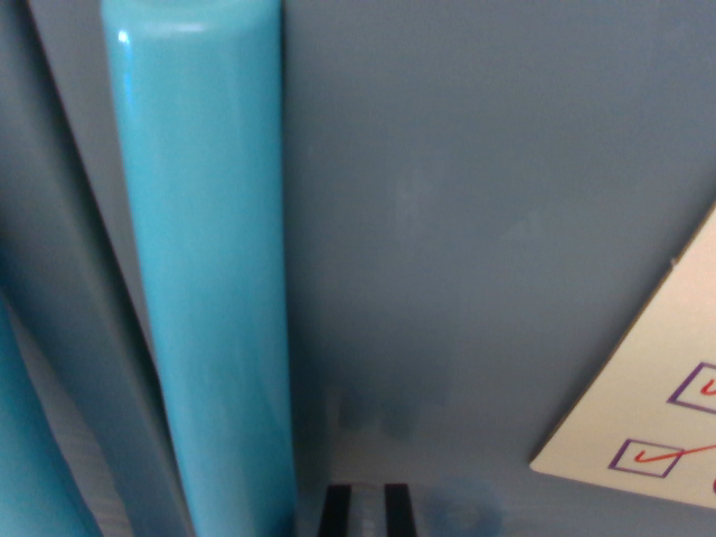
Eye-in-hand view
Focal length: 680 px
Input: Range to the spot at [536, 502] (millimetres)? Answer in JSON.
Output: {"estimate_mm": 165}
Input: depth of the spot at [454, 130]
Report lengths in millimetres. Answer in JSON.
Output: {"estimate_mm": 101}
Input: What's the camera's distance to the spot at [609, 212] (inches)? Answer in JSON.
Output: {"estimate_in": 4.3}
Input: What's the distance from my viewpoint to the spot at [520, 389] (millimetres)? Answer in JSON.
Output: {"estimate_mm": 138}
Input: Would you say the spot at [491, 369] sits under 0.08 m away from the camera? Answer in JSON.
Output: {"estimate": false}
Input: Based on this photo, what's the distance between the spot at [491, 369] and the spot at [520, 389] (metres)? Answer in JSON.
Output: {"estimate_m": 0.009}
